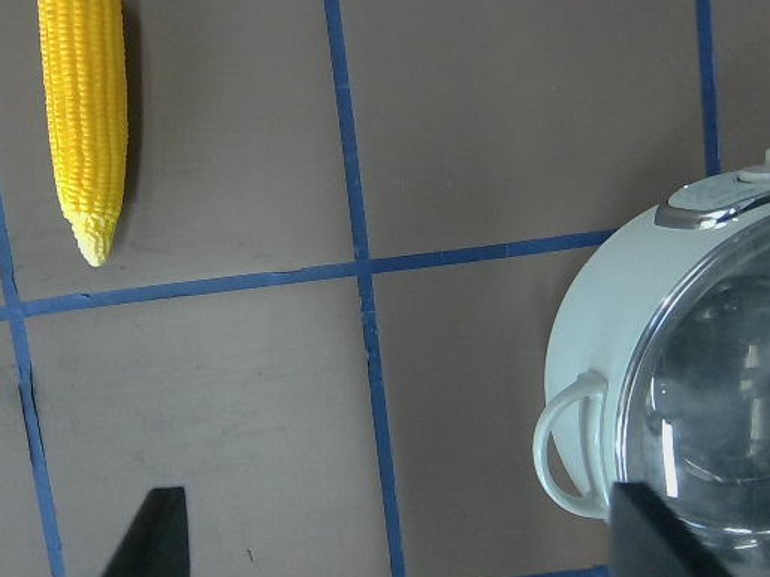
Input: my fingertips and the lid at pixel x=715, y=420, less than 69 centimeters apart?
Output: Yep
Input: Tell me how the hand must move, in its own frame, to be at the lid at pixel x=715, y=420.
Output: 22.2 centimeters to the right, then 7.6 centimeters down, then 26.3 centimeters forward
